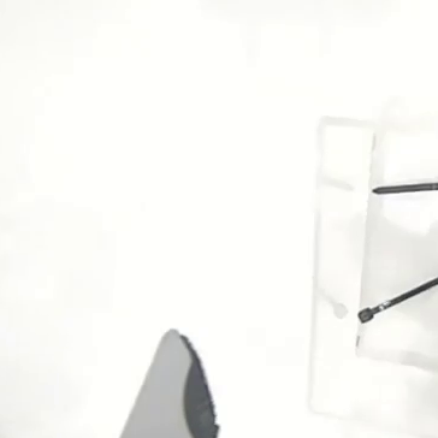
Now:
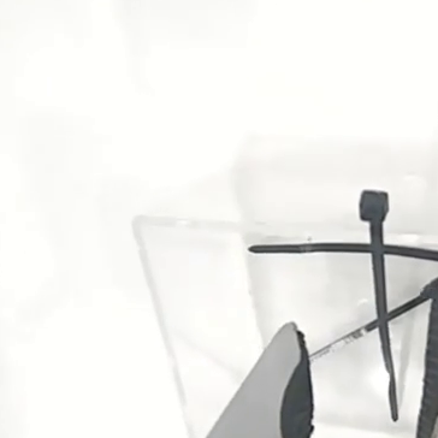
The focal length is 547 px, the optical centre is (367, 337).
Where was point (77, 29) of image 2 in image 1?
[277, 3]
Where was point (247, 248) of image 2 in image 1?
[372, 191]
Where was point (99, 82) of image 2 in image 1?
[282, 45]
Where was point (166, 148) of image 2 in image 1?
[324, 101]
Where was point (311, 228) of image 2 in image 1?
[431, 175]
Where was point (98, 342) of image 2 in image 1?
[216, 272]
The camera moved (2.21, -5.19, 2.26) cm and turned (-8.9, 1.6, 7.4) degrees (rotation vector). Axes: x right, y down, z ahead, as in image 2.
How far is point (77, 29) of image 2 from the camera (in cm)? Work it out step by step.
In image 1: (277, 3)
Lens distortion: too large to triangulate
Depth ≈ 13.0 cm
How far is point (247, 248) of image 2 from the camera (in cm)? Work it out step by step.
In image 1: (372, 191)
Lens distortion: small
With the camera's turn undone = (372, 191) rotated by (8.9, -1.6, -7.4) degrees = (331, 97)
Shift in y = 97 - 248 = -151 px
Pixels from centre = 97 - 337 = -240 px
Depth = (focal length × move down - pixels from centre × move ahead) / shift = (547 × (-5.19) - (-240) × 2.26) / (-151) = (-2838.93 - (-542.4)) / (-151) = -2296.53 / (-151) = 15.2 cm
